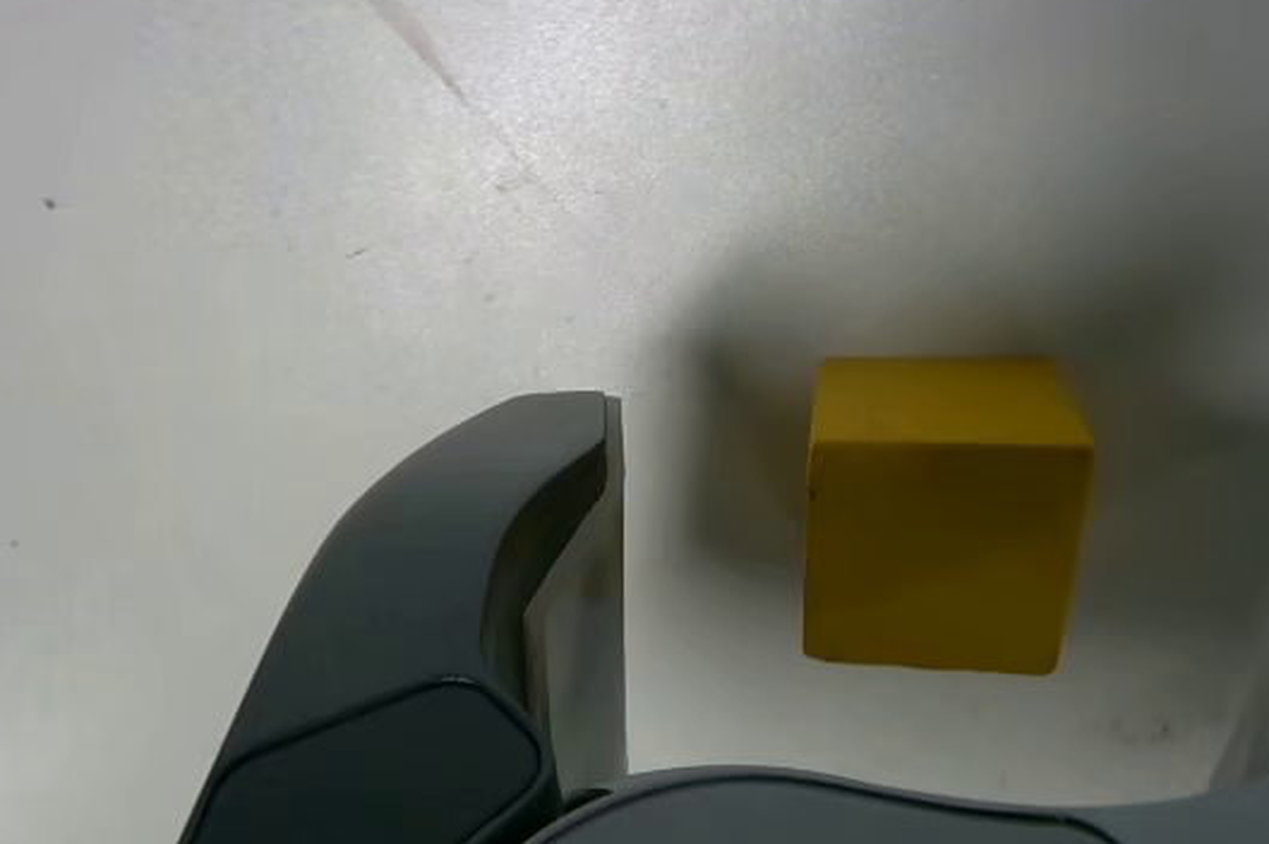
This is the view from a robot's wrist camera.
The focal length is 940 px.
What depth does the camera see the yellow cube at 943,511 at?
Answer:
14.4 centimetres.
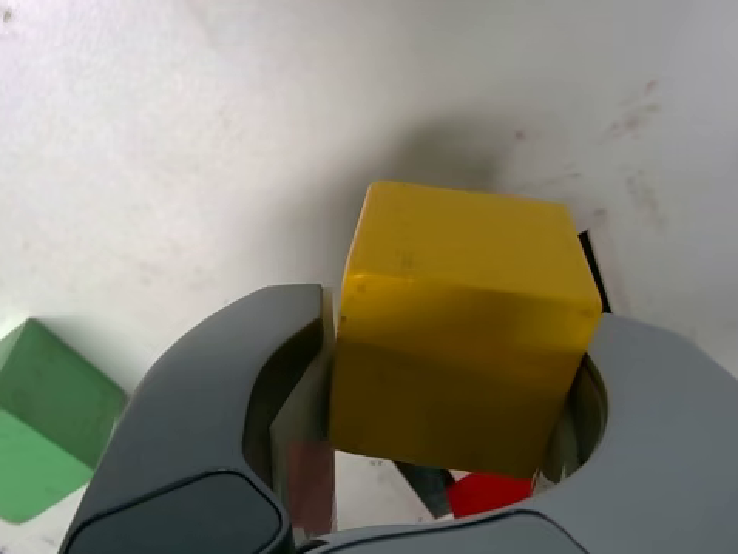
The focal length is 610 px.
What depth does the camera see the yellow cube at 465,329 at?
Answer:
9.2 centimetres.
